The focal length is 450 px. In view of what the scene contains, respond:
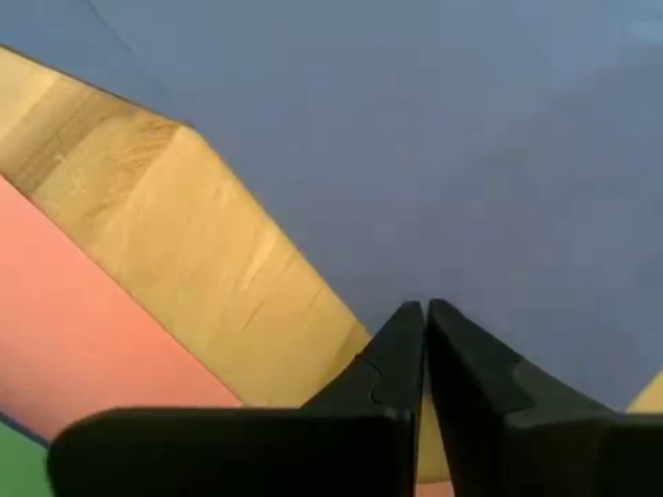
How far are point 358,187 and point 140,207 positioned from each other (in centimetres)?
6.1

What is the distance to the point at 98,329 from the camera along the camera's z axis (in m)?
0.12

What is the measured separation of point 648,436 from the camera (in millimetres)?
31

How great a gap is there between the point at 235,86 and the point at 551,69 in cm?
9.8

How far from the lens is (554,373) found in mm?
105

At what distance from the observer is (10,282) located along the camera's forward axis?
12.6cm

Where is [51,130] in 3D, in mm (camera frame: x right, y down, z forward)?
(-82, -35, 141)

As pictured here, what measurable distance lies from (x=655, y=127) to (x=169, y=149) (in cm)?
14.4

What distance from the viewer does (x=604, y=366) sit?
10.4 cm

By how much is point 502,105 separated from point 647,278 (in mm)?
64

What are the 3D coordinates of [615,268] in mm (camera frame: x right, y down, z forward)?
(76, 5, 112)

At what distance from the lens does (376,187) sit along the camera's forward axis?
12.6cm

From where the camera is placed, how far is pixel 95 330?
0.393ft

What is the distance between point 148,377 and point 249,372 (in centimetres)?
2.5

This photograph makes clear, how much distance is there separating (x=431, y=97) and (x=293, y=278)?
68 millimetres

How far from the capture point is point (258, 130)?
13.5 cm

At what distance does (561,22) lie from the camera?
13.8 centimetres

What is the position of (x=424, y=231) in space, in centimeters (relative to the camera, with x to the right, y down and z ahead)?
(2.6, -0.5, 12.0)
